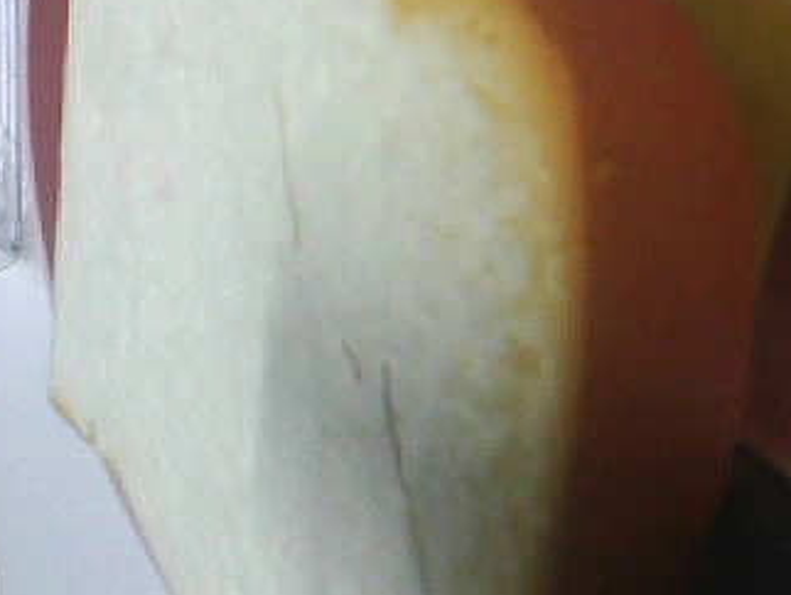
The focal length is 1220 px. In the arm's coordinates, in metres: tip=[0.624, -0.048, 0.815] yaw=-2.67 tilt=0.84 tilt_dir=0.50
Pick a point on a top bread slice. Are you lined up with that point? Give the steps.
Top bread slice: pixel (406, 247)
Going straight down, the gripper lands at: (297, 507)
Gap right in the picture ≈ 0.012 m
Gap up in the picture ≈ 0.032 m
Picture right, in the arm's axes = (cos(yaw), sin(yaw)) = (cos(-2.67), sin(-2.67)) = (-0.891, -0.454)
Picture up, in the arm's axes = (-sin(yaw), cos(yaw)) = (0.454, -0.891)
Move = gap right × picture right + gap up × picture up = 0.012 × (-0.891, -0.454) + 0.032 × (0.454, -0.891) = (0.004, -0.034) m
New position = tip + move = (0.624, -0.048) + (0.004, -0.034) = (0.628, -0.082) m
Length of the move = √(0.004² + (-0.034)²) = 0.034 m
Lined up (within 0.02 m)? 0.034 ≥ 0.02, so no
